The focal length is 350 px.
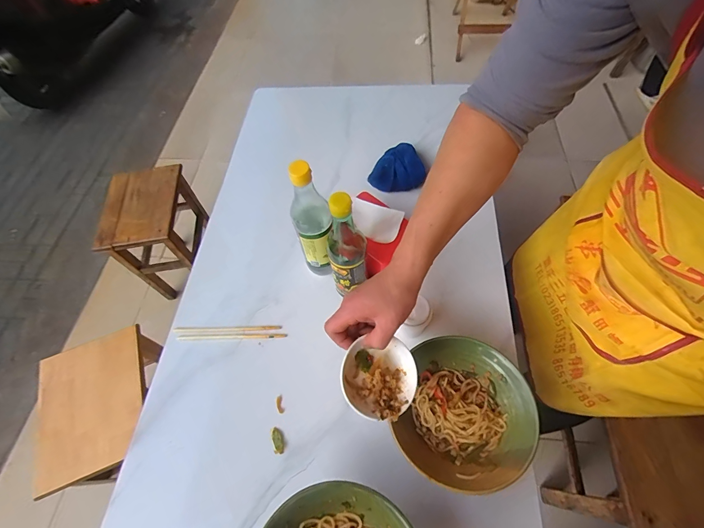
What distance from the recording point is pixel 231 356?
1.939 ft

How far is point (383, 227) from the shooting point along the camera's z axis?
604 mm

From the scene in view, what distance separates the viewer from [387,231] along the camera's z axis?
0.608 m

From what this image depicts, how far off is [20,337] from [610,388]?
6.992 ft

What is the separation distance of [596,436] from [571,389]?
23.58 inches

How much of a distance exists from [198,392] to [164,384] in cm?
6.8

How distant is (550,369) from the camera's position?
2.142 ft

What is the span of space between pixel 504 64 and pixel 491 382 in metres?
0.404

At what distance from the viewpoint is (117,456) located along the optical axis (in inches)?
29.95

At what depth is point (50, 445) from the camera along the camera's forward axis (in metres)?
0.769

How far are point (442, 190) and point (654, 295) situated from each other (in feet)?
0.968

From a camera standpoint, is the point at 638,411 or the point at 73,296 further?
the point at 73,296

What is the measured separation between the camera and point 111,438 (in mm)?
777

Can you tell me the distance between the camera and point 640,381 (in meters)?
0.494

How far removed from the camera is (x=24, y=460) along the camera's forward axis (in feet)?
3.702

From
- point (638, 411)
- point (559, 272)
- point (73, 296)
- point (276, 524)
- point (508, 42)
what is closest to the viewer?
point (508, 42)

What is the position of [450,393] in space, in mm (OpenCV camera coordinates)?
(143, 188, 504)

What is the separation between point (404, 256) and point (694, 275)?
0.289 metres

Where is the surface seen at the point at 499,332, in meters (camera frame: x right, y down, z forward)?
(0.245, 0.114, 0.578)

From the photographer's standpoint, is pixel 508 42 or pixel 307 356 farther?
pixel 307 356

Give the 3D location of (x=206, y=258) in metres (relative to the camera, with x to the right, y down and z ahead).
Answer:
(-0.302, -0.012, 0.721)

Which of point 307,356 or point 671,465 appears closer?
point 307,356

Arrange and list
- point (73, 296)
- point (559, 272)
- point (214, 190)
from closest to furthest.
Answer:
point (559, 272)
point (73, 296)
point (214, 190)
